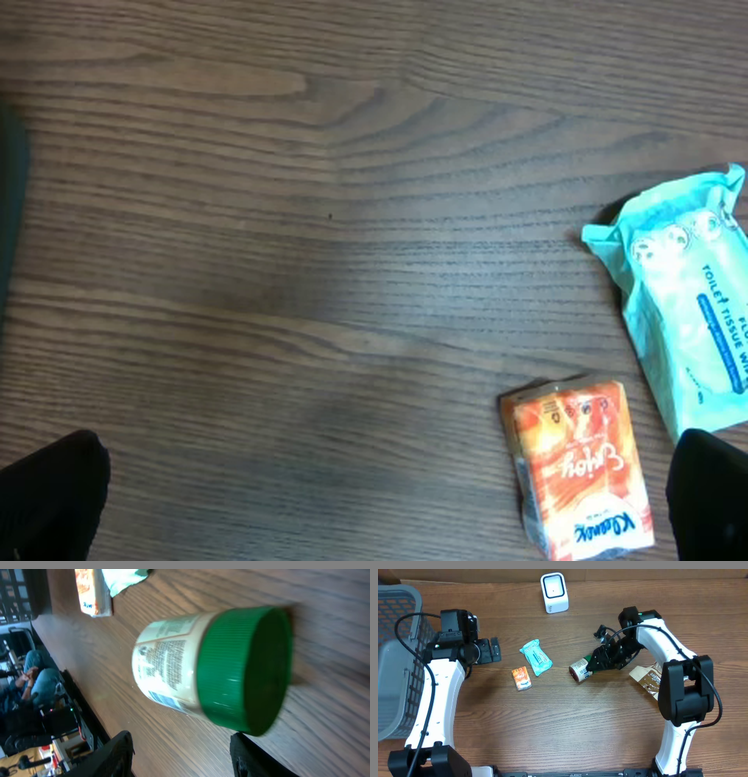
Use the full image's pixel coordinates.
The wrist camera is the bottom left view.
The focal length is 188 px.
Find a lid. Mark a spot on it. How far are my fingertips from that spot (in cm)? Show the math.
Where the fingertips would meet: pixel (182, 741), depth: about 9.5 cm
Lid: pixel (242, 668), depth: about 7.0 cm
Ahead = object depth - fingertip depth = 7.0 - 9.5 = -2.5 cm
Right of the fingertips: about 2.3 cm
Down from the fingertips: about -3.6 cm
Distance = sqrt(ahead^2 + right^2 + down^2) = sqrt((-2.5)^2 + 2.3^2 + (-3.6)^2) = 4.9 cm
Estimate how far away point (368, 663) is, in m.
0.091
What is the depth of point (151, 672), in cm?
10.2
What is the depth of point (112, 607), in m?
0.260
